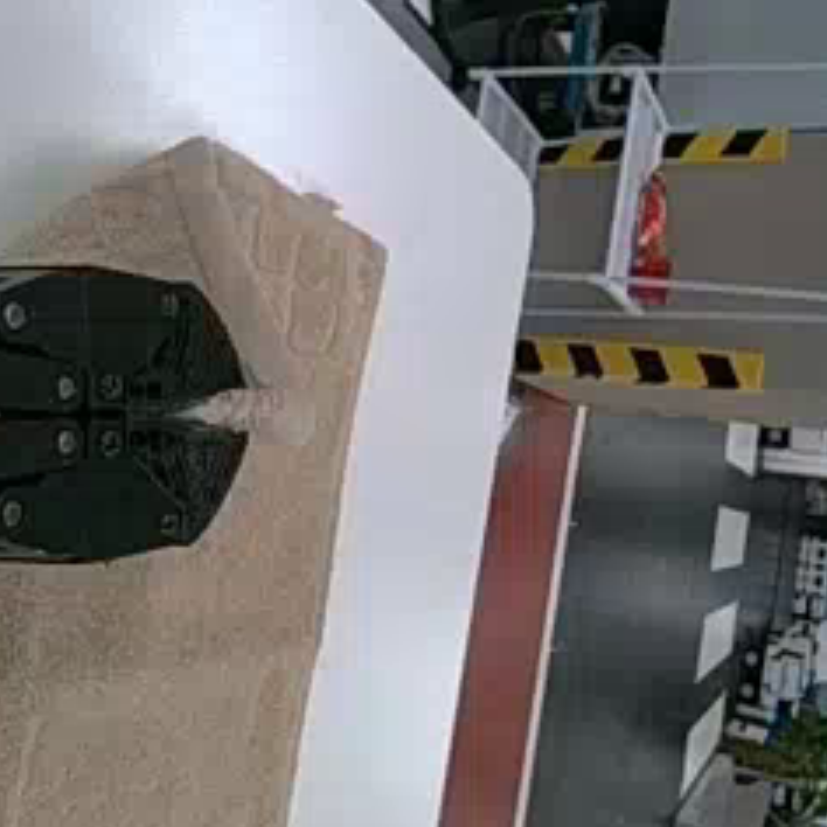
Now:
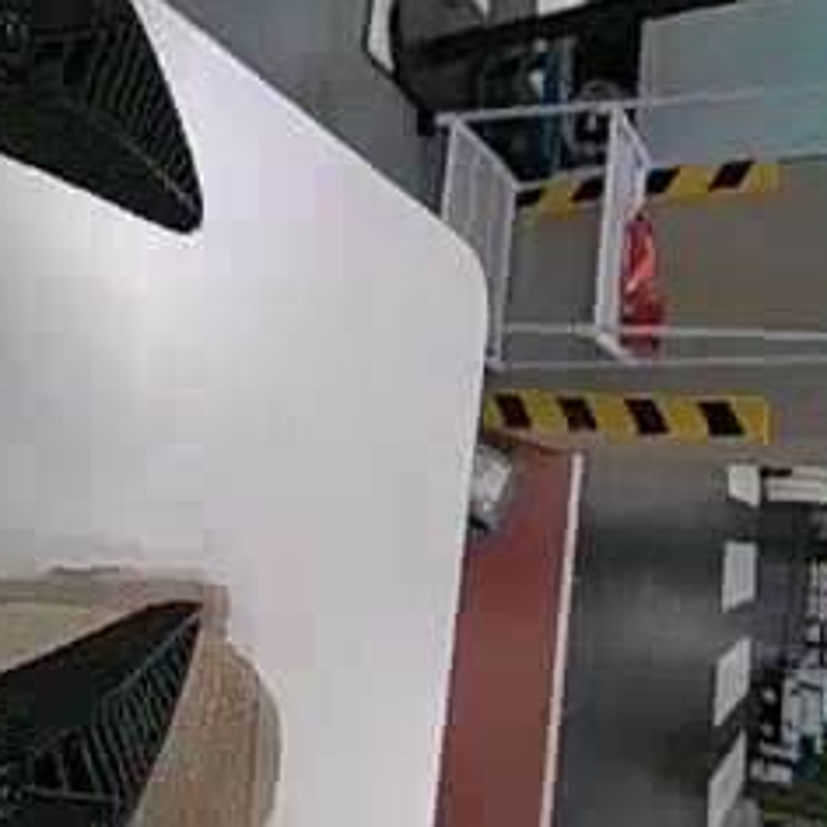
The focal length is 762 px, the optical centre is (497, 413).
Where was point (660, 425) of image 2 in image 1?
[661, 374]
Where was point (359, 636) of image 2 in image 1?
[438, 438]
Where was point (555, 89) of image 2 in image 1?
[582, 50]
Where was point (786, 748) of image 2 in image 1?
[763, 709]
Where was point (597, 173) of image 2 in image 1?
[617, 134]
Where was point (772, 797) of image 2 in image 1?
[747, 753]
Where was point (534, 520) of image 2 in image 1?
[536, 464]
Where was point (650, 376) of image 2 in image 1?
[655, 327]
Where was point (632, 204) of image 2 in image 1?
[649, 166]
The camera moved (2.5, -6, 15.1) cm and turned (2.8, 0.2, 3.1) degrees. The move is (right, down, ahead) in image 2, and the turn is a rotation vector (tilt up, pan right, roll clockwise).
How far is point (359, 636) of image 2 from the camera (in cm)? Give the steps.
Same point in image 1: (438, 438)
Lens distortion: small
Corrected for the turn = (438, 438) rotated by (-2.8, -0.2, -3.1) degrees = (438, 479)
Parallax in y = 479 − 636 = -157 px
Pixels from centre = 479 − 413 = 66 px
Depth = (focal length × move down − pixels from centre × move ahead) / parallax = (762 × (-6) − 66 × 15.1) / (-157) = (-4572 − 996.6) / (-157) = -5568.6 / (-157) = 35.5 cm
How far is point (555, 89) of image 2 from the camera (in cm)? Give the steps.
Same point in image 1: (582, 50)
Lens distortion: small
Corrected for the turn = (582, 50) rotated by (-2.8, -0.2, -3.1) degrees = (559, 91)
Parallax in x = 559 − 555 = 4 px, too small to triangulate
Depth by eye ≈ 226.2 cm
